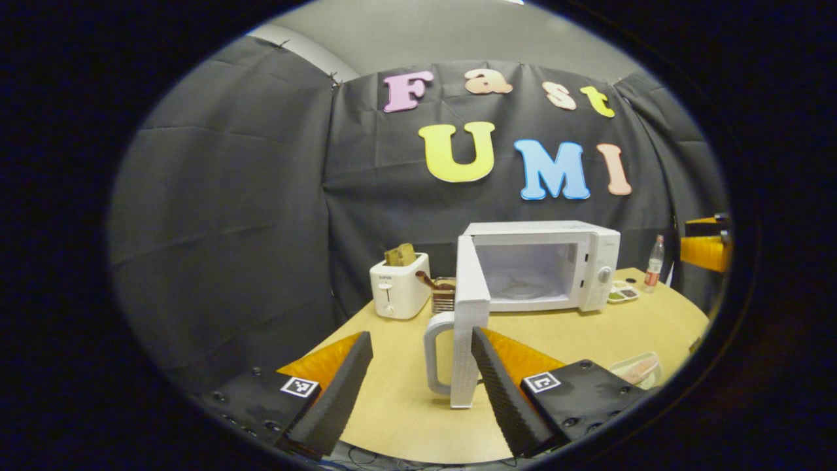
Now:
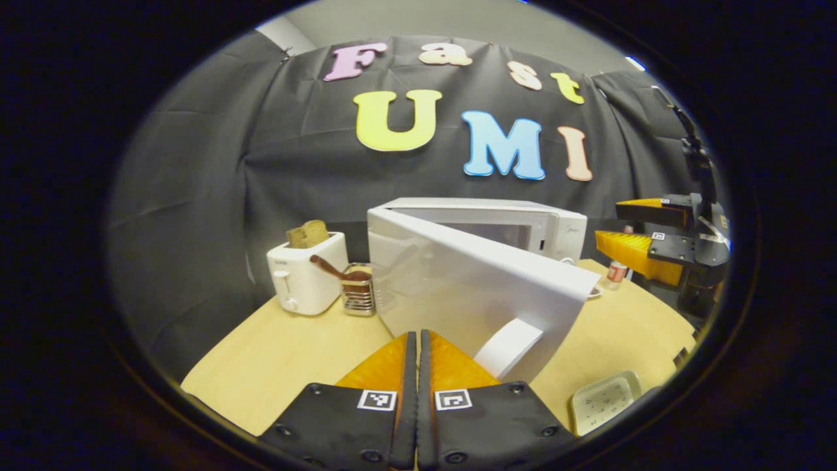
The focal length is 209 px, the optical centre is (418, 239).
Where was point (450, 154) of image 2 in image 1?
[508, 180]
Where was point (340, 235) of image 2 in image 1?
[425, 256]
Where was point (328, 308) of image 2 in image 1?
[418, 313]
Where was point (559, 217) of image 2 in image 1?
[598, 235]
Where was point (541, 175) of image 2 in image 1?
[587, 194]
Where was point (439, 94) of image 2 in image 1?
[492, 126]
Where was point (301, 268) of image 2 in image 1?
[402, 282]
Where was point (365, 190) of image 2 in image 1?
[438, 215]
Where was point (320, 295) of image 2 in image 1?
[414, 302]
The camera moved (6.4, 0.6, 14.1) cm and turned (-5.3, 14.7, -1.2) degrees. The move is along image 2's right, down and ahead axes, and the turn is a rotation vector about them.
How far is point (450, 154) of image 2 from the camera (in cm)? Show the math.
Match in image 1: (508, 180)
Lens distortion: too large to triangulate
Depth by eye: about 72.5 cm
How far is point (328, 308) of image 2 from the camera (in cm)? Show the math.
Match in image 1: (418, 313)
Lens distortion: too large to triangulate
Depth by eye: about 47.7 cm
